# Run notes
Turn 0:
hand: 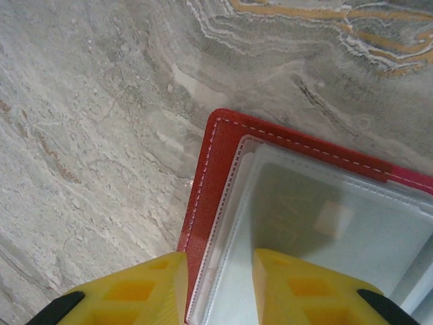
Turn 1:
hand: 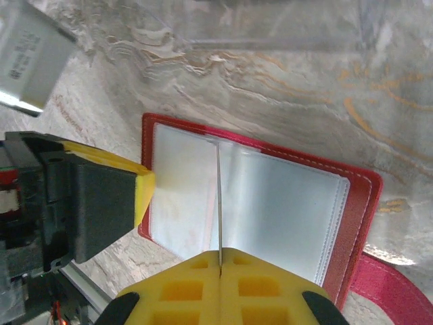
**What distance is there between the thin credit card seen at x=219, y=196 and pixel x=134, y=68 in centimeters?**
12.2 centimeters

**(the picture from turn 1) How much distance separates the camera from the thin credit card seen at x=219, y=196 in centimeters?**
15.8 centimeters

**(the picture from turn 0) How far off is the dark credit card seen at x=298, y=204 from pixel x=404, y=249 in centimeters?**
3.2 centimeters

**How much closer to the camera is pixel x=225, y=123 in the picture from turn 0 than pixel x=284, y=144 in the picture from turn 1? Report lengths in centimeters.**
4.8 centimeters

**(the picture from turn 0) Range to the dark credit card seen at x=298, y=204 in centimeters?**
8.4 centimeters

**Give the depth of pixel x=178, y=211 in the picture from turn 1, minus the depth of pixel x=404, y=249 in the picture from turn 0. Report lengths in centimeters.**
11.3 centimeters

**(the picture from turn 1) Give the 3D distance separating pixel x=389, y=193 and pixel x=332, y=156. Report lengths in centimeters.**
2.8 centimeters

